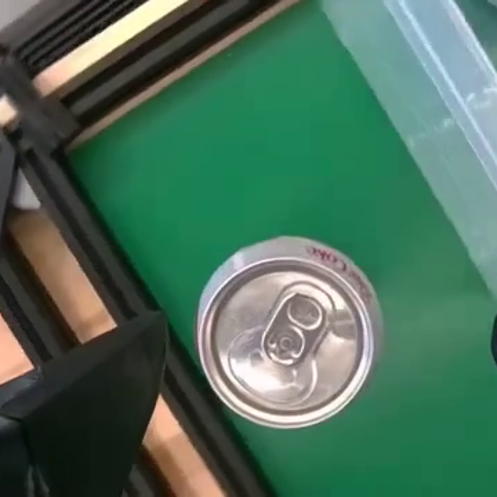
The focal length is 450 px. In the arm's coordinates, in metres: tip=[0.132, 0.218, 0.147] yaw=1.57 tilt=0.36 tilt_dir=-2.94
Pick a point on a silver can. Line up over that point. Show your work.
Silver can: at (290, 326)
Going straight down, the gripper lands at: (332, 313)
Error right in the picture ≈ -0.014 m
Error up in the picture ≈ -0.004 m
Picture right, in the arm's axes = (cos(yaw), sin(yaw)) = (cos(1.57), sin(1.57)) = (0.001, 1.000)
Picture up, in the arm's axes = (-sin(yaw), cos(yaw)) = (-1.000, 0.001)
Move = error right × picture right + error up × picture up = -0.014 × (0.001, 1.000) + (-0.004) × (-1.000, 0.001) = (0.004, -0.014) m
New position = tip + move = (0.132, 0.218) + (0.004, -0.014) = (0.136, 0.204) m
Length of the move = √(0.004² + (-0.014)²) = 0.015 m
Lined up already (within 0.02 m)? 0.015 < 0.02, so yes
